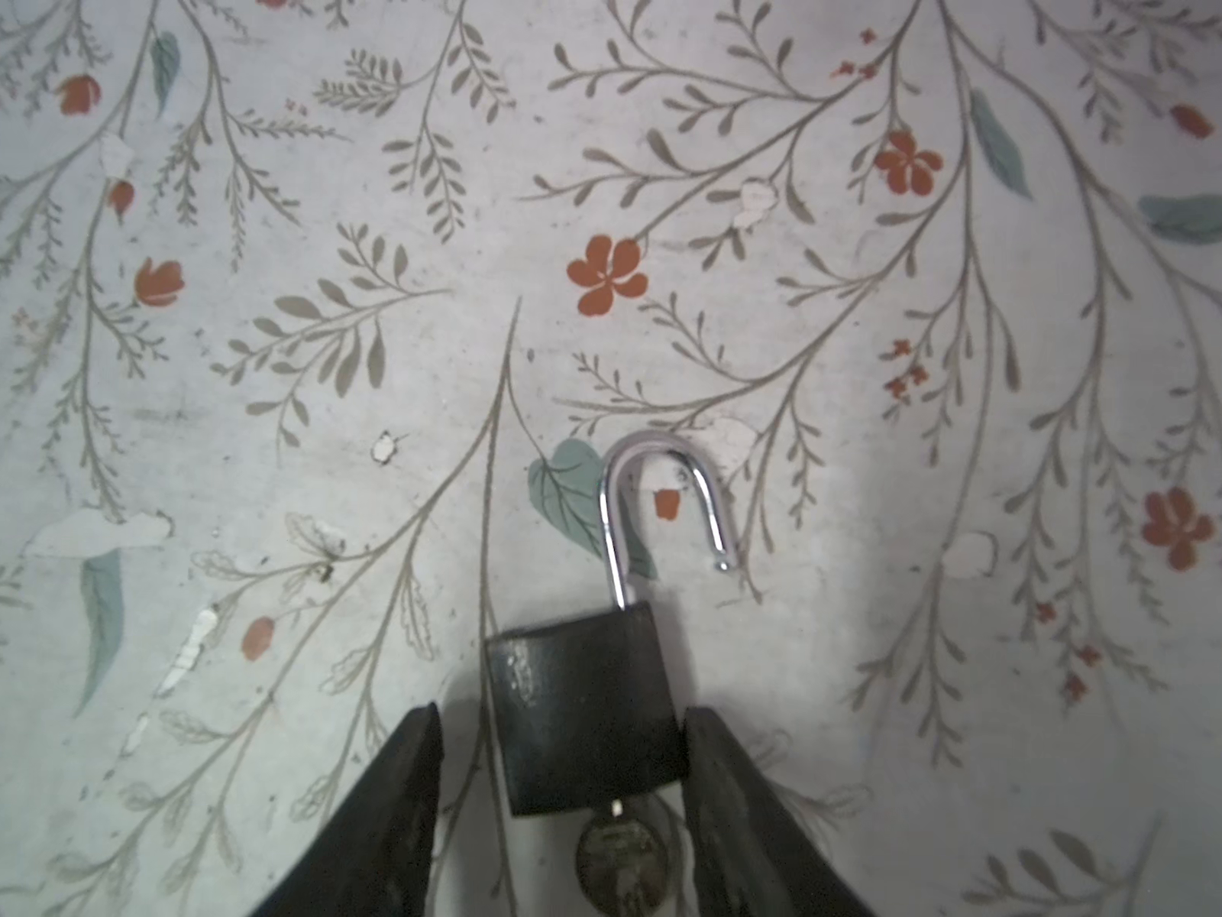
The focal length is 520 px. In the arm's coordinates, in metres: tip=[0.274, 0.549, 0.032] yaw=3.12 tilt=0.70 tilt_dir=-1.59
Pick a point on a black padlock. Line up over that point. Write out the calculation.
Black padlock: at (583, 706)
Where the gripper would land: (556, 736)
Gap right in the picture ~ 0.005 m
Gap up in the picture ~ 0.006 m
Picture right, in the arm's axes = (cos(yaw), sin(yaw)) = (cos(3.12), sin(3.12)) = (-1.000, 0.022)
Picture up, in the arm's axes = (-sin(yaw), cos(yaw)) = (-0.022, -1.000)
Move = gap right * picture right + gap up * picture up = 0.005 * (-1.000, 0.022) + 0.006 * (-0.022, -1.000) = (-0.005, -0.006) m
Goal = tip + move = (0.274, 0.549) + (-0.005, -0.006) = (0.269, 0.543) m
Distance to move = sqrt((-0.005)**2 + (-0.006)**2) = 0.008 m
Lined up before the move (within 0.02 m)? 0.008 < 0.02, so yes
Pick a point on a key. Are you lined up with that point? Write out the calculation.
Key: at (616, 852)
Where the gripper would land: (556, 736)
Gap right in the picture ~ 0.010 m
Gap up in the picture ~ -0.020 m
Picture right, in the arm's axes = (cos(yaw), sin(yaw)) = (cos(3.12), sin(3.12)) = (-1.000, 0.022)
Picture up, in the arm's axes = (-sin(yaw), cos(yaw)) = (-0.022, -1.000)
Move = gap right * picture right + gap up * picture up = 0.010 * (-1.000, 0.022) + (-0.020) * (-0.022, -1.000) = (-0.010, 0.020) m
Goal = tip + move = (0.274, 0.549) + (-0.010, 0.020) = (0.264, 0.569) m
Distance to move = sqrt((-0.010)**2 + 0.020**2) = 0.022 m
Lined up (within 0.02 m)? 0.022 >= 0.02, so no
